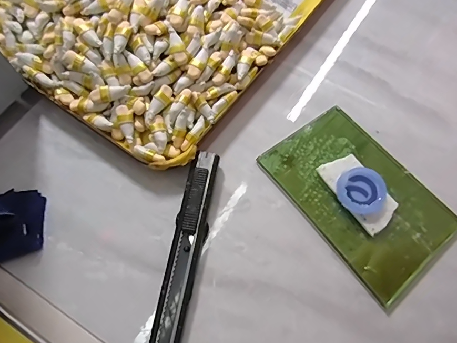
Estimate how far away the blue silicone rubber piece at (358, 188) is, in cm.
19.7
